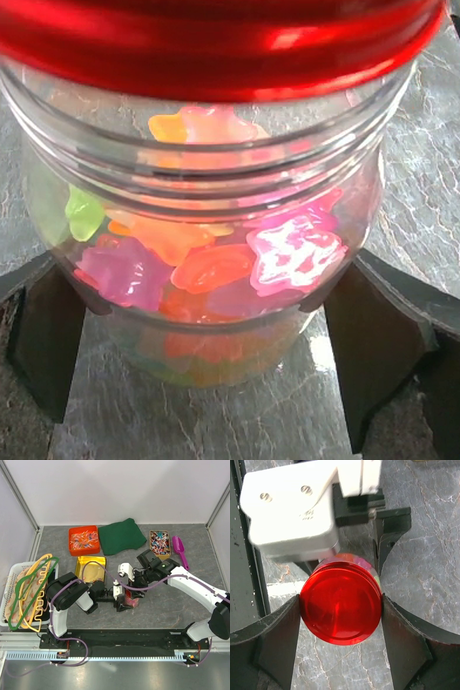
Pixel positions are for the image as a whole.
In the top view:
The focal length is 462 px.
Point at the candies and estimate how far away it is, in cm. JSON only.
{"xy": [217, 253], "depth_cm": 7.3}
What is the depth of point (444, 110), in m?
0.220
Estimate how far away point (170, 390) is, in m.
0.152
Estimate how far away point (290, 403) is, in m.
0.151
